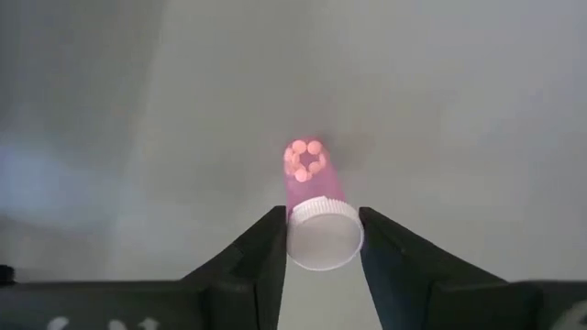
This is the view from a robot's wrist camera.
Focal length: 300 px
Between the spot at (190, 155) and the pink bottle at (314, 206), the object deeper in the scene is the spot at (190, 155).
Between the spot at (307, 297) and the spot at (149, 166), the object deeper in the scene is the spot at (307, 297).
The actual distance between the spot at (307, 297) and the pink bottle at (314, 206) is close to 14.4 cm.
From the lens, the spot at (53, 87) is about 13.7 cm away.
